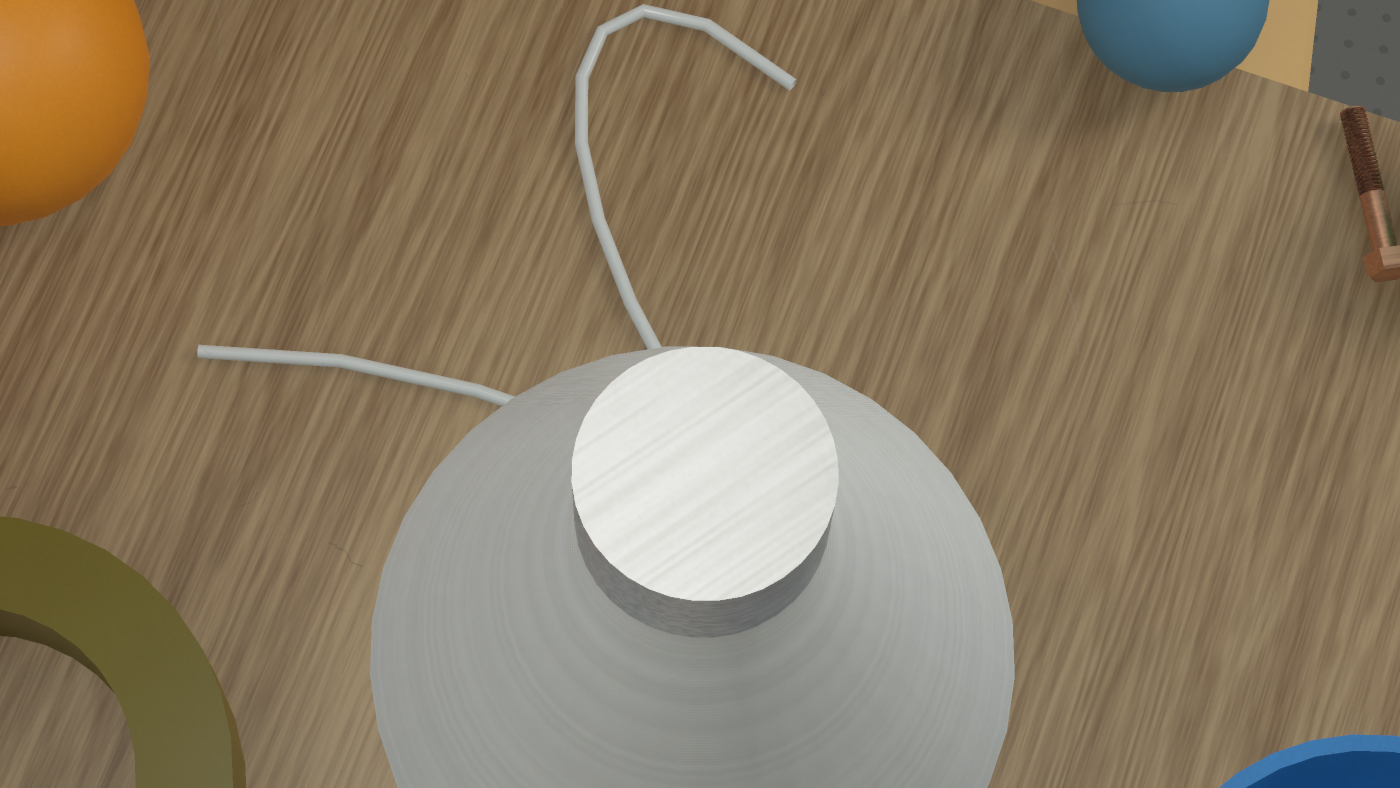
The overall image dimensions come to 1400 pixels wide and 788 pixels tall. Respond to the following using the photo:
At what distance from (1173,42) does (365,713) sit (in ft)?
0.748

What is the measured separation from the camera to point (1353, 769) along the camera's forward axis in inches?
21.88

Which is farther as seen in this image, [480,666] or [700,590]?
[480,666]

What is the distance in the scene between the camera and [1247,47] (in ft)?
2.222

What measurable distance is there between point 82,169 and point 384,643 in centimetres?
26.9

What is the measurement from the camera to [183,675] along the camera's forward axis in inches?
24.68

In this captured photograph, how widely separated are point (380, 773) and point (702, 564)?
1.050ft

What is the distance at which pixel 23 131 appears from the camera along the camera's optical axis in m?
0.636

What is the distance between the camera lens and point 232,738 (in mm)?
626

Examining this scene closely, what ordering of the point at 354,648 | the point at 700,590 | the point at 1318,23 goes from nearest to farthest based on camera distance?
the point at 700,590 → the point at 354,648 → the point at 1318,23

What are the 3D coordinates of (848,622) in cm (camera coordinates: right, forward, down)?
(1.8, 37.1, 2.8)

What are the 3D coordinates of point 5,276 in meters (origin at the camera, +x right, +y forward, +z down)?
(-0.155, 0.681, -0.026)

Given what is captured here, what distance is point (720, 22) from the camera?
0.705 m

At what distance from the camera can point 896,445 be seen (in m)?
0.413

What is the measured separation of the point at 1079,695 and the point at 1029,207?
0.372 ft

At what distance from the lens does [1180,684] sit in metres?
0.655

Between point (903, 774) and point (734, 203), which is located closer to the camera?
point (903, 774)
